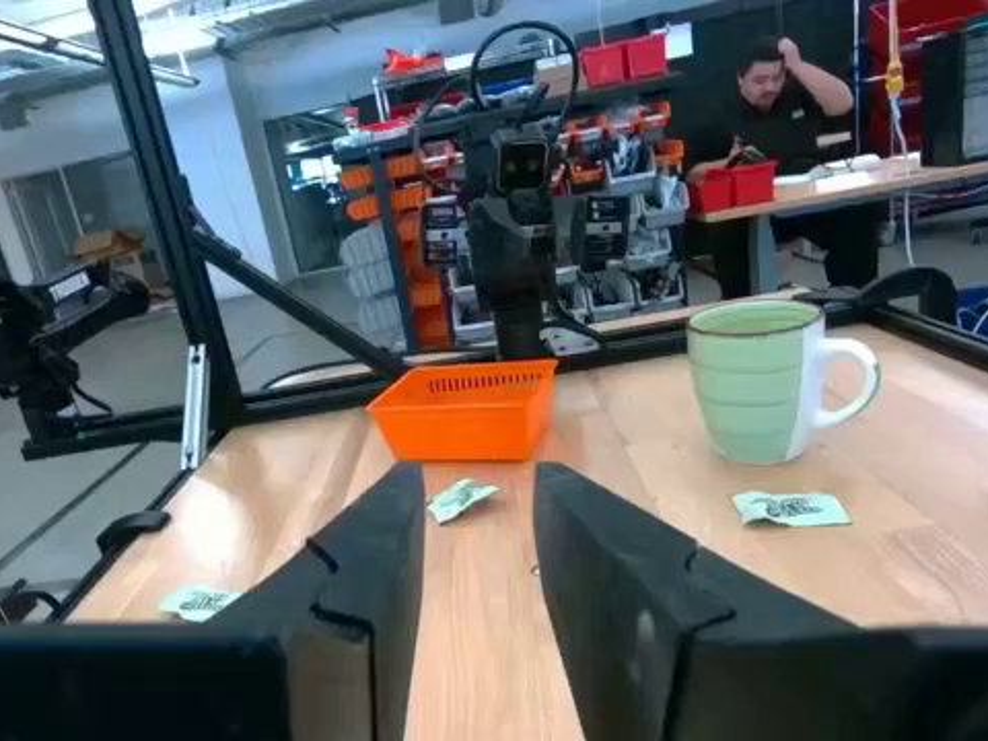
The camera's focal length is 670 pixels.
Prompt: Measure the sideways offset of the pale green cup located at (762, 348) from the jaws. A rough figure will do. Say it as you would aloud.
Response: right two hundred eighteen millimetres

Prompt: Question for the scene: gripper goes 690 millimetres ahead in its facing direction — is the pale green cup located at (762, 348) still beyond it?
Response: no

